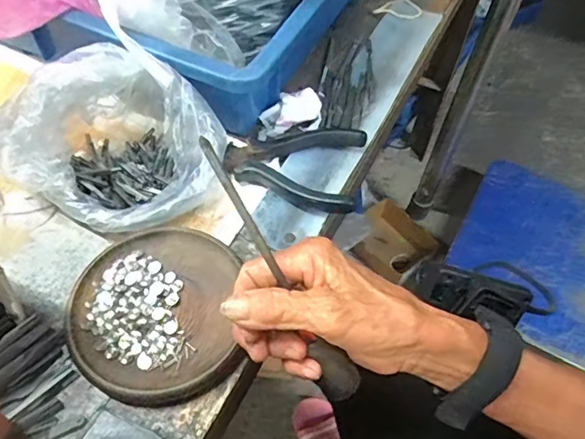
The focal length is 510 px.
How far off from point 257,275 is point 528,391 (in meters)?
0.168

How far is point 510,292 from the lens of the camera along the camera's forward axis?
1.069 feet

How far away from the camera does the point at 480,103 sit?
1417 mm

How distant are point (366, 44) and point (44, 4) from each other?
0.279 meters

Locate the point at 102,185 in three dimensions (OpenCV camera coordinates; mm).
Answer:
(-140, -25, 377)

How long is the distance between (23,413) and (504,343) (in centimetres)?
27.4

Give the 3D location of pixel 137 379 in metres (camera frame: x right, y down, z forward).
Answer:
(-0.090, 0.093, 0.299)

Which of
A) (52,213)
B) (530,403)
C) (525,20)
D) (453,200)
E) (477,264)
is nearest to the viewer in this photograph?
(530,403)

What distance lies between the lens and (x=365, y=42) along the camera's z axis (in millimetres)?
494

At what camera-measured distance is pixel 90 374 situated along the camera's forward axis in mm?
297

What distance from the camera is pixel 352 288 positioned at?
269mm

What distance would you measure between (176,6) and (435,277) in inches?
11.05

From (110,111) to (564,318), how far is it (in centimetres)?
86.6

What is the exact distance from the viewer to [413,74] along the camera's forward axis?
48.5 cm

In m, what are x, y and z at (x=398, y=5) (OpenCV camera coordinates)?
(0.113, -0.228, 0.545)

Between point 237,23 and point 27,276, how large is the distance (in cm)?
25.1

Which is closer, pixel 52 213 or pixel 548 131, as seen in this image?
pixel 52 213

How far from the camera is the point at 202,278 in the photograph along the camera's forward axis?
346mm

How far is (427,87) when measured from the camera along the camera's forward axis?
3.729 feet

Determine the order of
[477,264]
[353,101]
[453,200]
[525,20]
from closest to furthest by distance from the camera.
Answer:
[353,101] → [477,264] → [453,200] → [525,20]

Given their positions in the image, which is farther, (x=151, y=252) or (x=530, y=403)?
(x=151, y=252)

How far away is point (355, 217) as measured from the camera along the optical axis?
89.9cm
